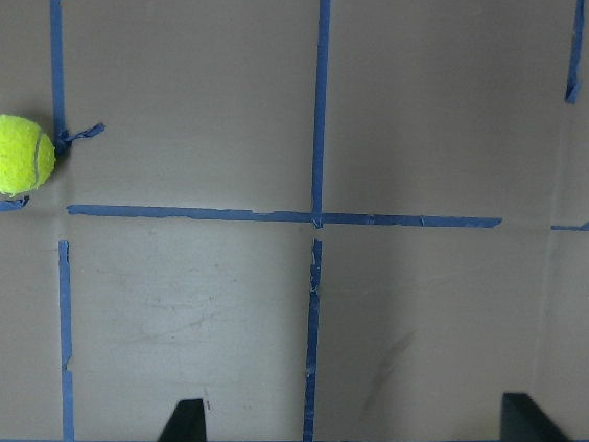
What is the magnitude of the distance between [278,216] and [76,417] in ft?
0.949

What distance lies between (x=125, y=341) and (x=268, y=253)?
16.7 cm

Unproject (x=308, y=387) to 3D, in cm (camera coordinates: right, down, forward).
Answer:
(1.5, 17.2, 49.5)

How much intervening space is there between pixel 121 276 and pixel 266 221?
0.151 meters

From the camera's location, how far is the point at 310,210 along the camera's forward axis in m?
0.473

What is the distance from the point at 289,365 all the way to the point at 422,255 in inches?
6.89

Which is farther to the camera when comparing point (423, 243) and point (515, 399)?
point (423, 243)

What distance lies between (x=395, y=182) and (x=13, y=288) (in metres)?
0.385

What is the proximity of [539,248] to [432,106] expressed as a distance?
182 mm

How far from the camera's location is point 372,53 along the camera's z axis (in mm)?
456

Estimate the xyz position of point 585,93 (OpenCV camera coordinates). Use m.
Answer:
(0.286, -0.125, 0.465)

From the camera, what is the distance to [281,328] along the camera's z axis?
487 mm

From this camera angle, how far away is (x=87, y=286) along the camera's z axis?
1.565 feet

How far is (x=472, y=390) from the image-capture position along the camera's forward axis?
0.499 metres

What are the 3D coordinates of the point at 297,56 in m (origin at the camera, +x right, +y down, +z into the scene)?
(0.003, -0.153, 0.455)

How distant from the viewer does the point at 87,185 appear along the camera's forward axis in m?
0.465

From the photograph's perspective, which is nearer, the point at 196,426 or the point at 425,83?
the point at 196,426

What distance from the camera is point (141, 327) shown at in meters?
0.483

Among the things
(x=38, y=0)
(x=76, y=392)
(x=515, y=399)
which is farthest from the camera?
(x=76, y=392)

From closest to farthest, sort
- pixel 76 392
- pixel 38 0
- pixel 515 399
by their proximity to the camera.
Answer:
pixel 515 399 → pixel 38 0 → pixel 76 392

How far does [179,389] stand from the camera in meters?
0.492

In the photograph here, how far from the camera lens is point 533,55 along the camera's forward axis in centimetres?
46.0

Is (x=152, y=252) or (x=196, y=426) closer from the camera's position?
(x=196, y=426)
